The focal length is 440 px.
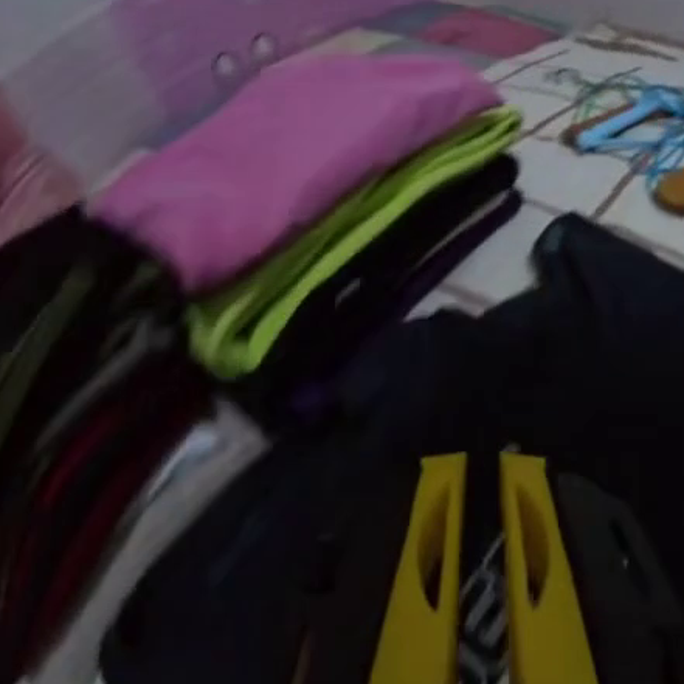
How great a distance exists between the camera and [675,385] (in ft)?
0.931

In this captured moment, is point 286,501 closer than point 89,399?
No

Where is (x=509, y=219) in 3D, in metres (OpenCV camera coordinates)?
(0.196, -0.160, 0.515)

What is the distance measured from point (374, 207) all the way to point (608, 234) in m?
0.268

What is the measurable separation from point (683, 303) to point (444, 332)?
24.0 cm

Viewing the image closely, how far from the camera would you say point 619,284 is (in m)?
0.374

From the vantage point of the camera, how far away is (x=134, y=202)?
0.357 meters

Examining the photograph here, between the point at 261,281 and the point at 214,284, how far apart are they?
0.041m

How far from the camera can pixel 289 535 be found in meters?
0.315

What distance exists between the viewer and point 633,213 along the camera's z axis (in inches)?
18.44

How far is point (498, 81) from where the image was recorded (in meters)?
0.879

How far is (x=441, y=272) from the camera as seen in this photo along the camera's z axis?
0.461 metres

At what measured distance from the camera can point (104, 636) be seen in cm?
30.2

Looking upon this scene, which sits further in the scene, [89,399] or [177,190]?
[177,190]

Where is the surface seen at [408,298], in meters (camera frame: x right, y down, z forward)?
(0.065, -0.044, 0.439)

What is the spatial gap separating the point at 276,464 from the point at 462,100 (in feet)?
1.179

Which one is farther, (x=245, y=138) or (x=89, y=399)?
(x=245, y=138)

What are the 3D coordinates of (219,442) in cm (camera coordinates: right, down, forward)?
(-10.7, 8.0, 36.7)

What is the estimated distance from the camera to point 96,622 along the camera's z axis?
301 millimetres

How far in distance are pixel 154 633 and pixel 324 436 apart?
0.732ft

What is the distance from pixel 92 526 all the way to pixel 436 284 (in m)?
0.390
